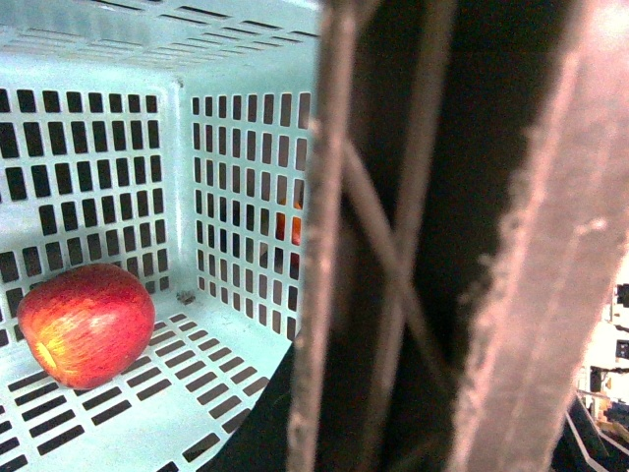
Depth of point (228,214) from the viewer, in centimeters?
31.5 cm
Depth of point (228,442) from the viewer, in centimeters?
6.7 cm
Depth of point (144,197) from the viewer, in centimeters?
31.8 cm
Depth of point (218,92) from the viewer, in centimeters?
28.1 cm
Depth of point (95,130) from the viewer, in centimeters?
27.2 cm
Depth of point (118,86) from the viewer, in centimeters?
27.3 cm
